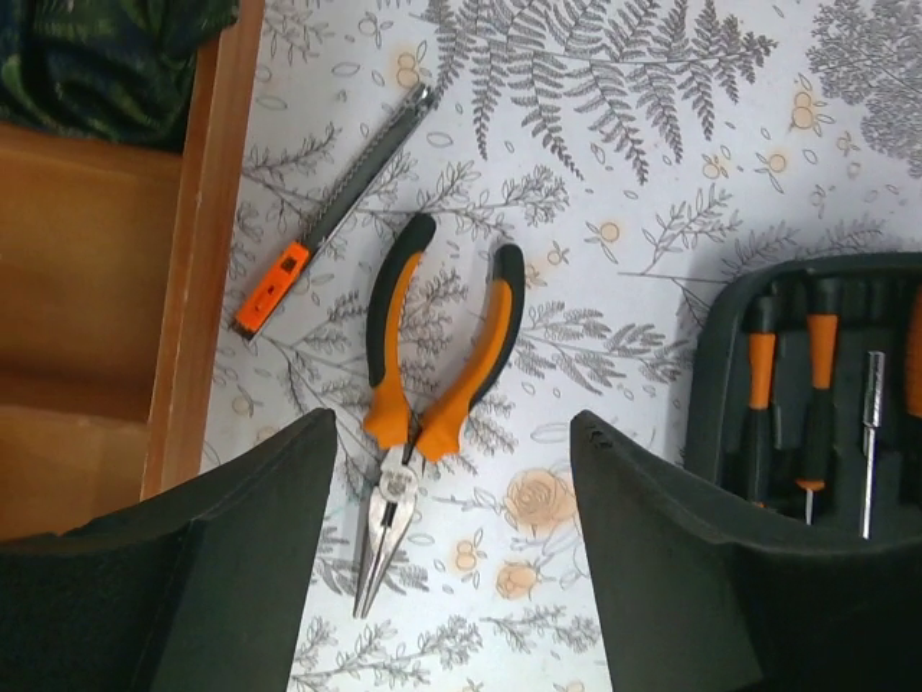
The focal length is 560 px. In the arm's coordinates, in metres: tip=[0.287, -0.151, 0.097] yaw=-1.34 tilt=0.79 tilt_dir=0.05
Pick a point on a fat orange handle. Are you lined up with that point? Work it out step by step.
Fat orange handle: pixel (389, 417)
Where the gripper would land, going straight down: (416, 377)
Gap right in the picture ~ -0.012 m
Gap up in the picture ~ -0.013 m
Picture right, in the arm's axes = (cos(yaw), sin(yaw)) = (cos(-1.34), sin(-1.34)) = (0.229, -0.973)
Picture up, in the arm's axes = (-sin(yaw), cos(yaw)) = (0.973, 0.229)
Move = gap right * picture right + gap up * picture up = -0.012 * (0.229, -0.973) + (-0.013) * (0.973, 0.229) = (-0.015, 0.009) m
Goal = tip + move = (0.287, -0.151) + (-0.015, 0.009) = (0.272, -0.142) m
Length of the move = sqrt((-0.015)**2 + 0.009**2) = 0.017 m
Lined up (within 0.02 m)? 0.017 < 0.02, so yes
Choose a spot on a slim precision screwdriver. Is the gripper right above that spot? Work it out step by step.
Slim precision screwdriver: pixel (875, 359)
Where the gripper would land, going straight down: (416, 377)
Gap right in the picture ~ 0.200 m
Gap up in the picture ~ 0.007 m
Picture right, in the arm's axes = (cos(yaw), sin(yaw)) = (cos(-1.34), sin(-1.34)) = (0.229, -0.973)
Picture up, in the arm's axes = (-sin(yaw), cos(yaw)) = (0.973, 0.229)
Move = gap right * picture right + gap up * picture up = 0.200 * (0.229, -0.973) + 0.007 * (0.973, 0.229) = (0.053, -0.193) m
Goal = tip + move = (0.287, -0.151) + (0.053, -0.193) = (0.340, -0.344) m
Length of the move = sqrt(0.053**2 + (-0.193)**2) = 0.200 m
Lined up (within 0.02 m)? 0.200 >= 0.02, so no
